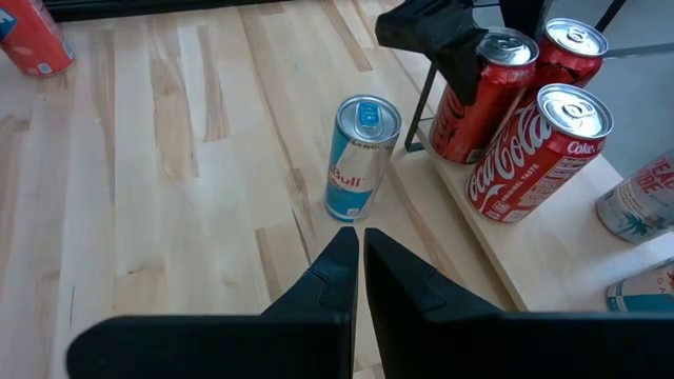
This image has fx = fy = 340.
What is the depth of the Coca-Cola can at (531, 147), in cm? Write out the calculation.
Physical span ≈ 6.3 cm
Edge pixels: (508, 123), (565, 183)
Span in pixels = √((565 - 508)² + (183 - 123)²) = 83 px
Distance from the camera = focal length · physical span / span in pixels = 340 · 6.3 / 83 = 25.8 cm
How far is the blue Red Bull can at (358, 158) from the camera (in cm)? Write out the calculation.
Physical span ≈ 4.9 cm
Edge pixels: (331, 154), (388, 163)
Span in pixels = √((388 - 331)² + (163 - 154)²) = 58 px
Distance from the camera = focal length · physical span / span in pixels = 340 · 4.9 / 58 = 28.7 cm
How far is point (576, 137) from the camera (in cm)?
23.2
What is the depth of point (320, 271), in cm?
7.4
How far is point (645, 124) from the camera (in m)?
1.785
